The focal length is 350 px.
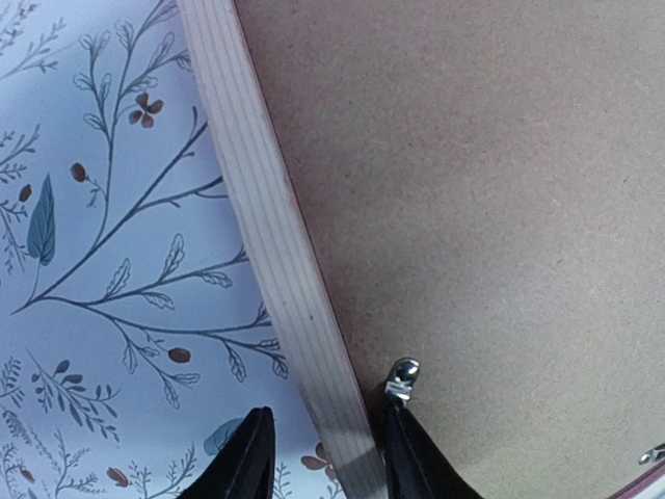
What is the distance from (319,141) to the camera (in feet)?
0.31

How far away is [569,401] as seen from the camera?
10.0 centimetres

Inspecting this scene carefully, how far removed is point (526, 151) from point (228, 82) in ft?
0.28

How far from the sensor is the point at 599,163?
0.299 feet

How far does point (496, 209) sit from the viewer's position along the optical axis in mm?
95

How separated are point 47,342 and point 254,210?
10.9 cm

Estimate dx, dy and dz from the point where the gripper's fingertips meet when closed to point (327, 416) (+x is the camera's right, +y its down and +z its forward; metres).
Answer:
(-0.001, -0.006, -0.006)

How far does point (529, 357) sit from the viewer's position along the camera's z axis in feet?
0.33

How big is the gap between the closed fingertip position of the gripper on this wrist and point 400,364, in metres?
0.03

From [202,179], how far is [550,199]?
10.5cm

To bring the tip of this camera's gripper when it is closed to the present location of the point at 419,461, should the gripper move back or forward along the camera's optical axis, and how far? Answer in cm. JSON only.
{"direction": "back", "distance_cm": 2.9}

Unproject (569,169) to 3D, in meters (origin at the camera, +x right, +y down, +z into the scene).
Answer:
(0.076, -0.023, 0.092)

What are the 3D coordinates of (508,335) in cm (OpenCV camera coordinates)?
(5.6, 2.8, 9.9)

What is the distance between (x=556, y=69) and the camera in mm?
89

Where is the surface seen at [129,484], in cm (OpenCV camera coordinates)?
(-8.8, 10.6, 11.4)

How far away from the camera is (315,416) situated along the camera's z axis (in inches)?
3.48

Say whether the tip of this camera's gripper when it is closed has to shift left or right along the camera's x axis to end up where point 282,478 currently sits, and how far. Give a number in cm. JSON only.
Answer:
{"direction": "left", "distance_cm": 1.8}

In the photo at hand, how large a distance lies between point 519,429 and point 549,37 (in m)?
0.14

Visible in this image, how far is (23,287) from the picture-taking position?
105 mm

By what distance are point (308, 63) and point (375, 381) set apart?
96 mm

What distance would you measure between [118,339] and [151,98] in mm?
82

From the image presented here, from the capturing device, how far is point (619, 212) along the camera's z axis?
0.304ft
